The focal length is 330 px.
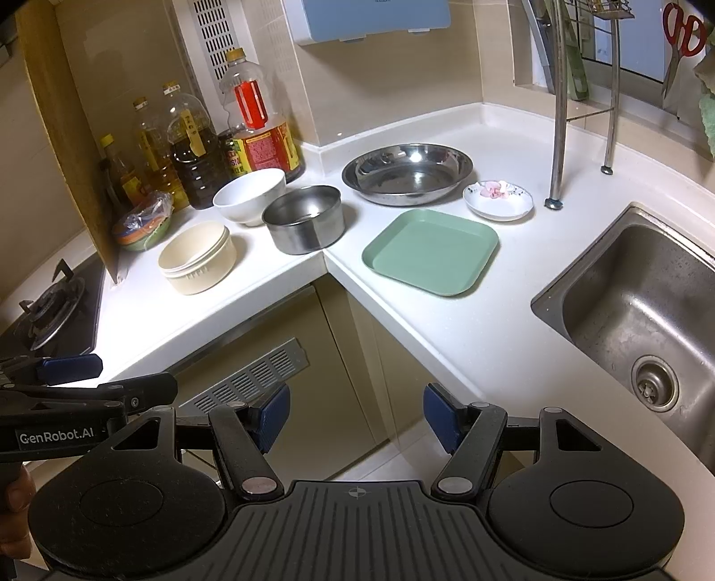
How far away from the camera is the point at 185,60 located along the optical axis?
51.7cm

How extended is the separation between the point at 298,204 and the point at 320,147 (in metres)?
0.171

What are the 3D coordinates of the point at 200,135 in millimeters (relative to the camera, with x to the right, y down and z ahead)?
(-304, -343, 543)

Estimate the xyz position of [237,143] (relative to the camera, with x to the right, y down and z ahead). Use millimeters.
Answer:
(-221, -312, 547)

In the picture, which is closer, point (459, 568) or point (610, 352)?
point (459, 568)

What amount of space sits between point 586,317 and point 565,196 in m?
0.206

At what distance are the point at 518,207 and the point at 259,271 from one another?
0.373 m

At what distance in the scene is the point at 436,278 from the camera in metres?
0.360

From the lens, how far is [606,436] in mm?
204

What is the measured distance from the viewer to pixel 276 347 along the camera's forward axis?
515mm

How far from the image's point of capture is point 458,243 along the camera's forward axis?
39.5cm

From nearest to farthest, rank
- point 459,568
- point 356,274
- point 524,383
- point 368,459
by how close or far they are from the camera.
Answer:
1. point 459,568
2. point 524,383
3. point 356,274
4. point 368,459

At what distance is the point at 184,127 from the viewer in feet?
1.685

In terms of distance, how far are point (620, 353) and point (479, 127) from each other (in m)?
0.597

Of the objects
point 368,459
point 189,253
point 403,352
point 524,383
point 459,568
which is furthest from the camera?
point 368,459

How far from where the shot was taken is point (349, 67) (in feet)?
1.631

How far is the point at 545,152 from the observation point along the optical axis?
1.839ft

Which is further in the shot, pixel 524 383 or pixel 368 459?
pixel 368 459

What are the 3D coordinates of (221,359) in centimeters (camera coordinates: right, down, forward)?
(-19.8, 7.2, 46.2)

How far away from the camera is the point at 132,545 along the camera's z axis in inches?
1.35

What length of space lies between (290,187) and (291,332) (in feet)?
0.935

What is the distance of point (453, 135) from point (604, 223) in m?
0.420
